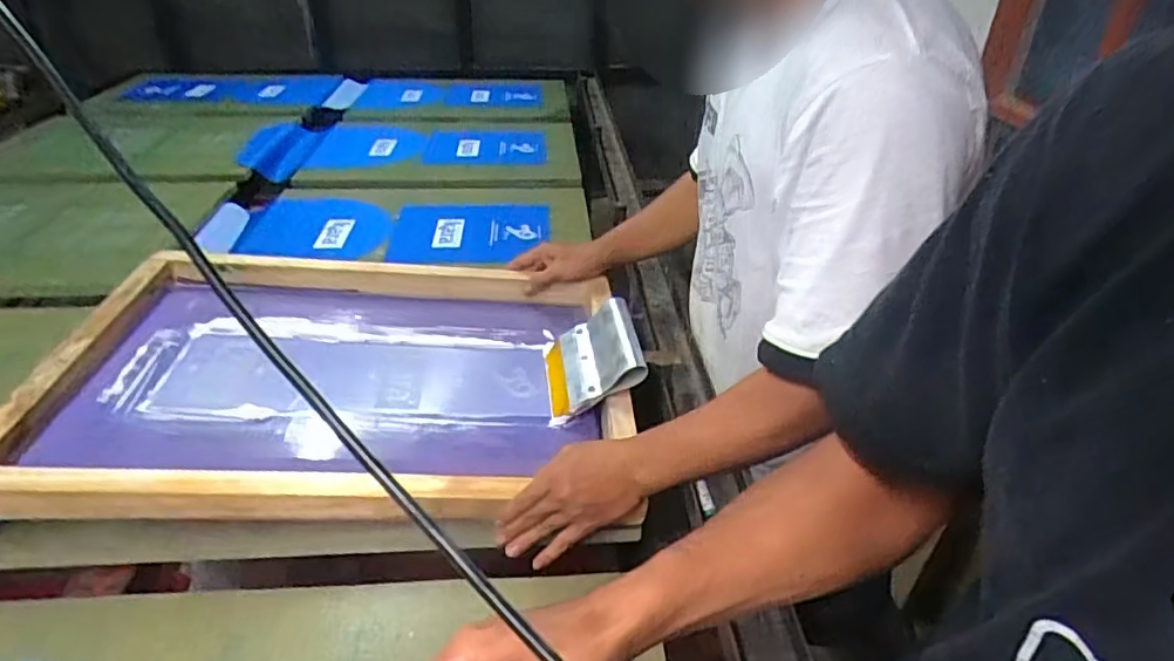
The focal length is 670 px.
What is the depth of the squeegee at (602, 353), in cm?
84.1
